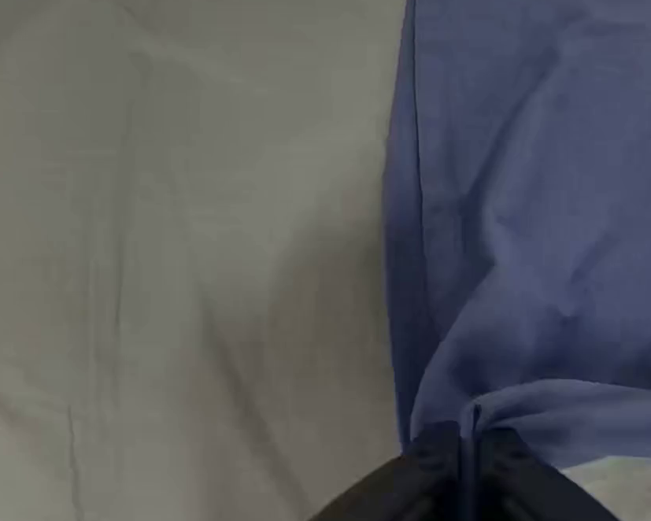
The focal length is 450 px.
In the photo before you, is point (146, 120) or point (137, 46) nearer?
point (146, 120)

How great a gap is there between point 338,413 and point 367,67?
212mm

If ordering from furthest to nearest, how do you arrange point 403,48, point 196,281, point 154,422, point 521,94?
point 403,48 > point 521,94 > point 196,281 > point 154,422

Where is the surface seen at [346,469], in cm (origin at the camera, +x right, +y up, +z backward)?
(0.4, -8.4, -17.0)

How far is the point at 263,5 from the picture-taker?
1.065 ft

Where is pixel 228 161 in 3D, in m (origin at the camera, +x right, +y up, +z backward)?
(-0.056, 0.054, -0.248)

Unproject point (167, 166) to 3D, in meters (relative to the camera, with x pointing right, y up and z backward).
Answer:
(-0.094, 0.052, -0.252)

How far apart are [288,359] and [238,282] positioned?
0.045 meters

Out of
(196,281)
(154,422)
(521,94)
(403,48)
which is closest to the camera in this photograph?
(154,422)

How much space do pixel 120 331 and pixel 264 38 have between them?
0.711 ft

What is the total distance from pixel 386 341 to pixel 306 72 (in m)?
0.183

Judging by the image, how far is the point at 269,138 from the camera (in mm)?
253

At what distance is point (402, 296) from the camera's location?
0.655 ft

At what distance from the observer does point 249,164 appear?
246 millimetres

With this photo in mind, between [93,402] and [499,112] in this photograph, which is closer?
[93,402]

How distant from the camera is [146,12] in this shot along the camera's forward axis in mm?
339

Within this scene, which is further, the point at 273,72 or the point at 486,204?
the point at 273,72

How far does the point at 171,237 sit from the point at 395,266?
116mm

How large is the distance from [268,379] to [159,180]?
130mm

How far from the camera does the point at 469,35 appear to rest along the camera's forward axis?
279 millimetres

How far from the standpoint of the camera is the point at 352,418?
0.180 m

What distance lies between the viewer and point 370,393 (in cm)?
18.4

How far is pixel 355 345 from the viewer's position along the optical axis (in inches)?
7.62
